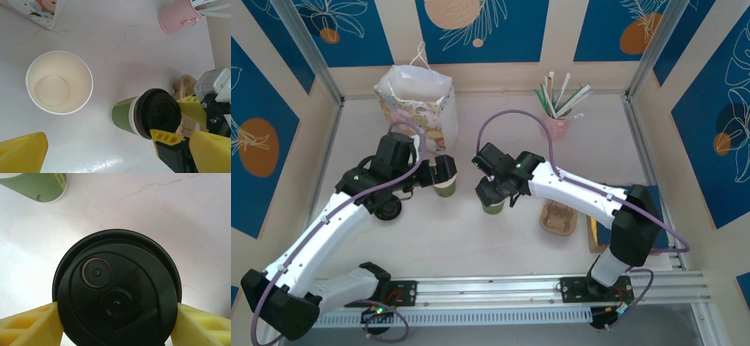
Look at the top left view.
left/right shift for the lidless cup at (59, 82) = 12 cm left
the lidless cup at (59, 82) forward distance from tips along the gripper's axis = 19 cm
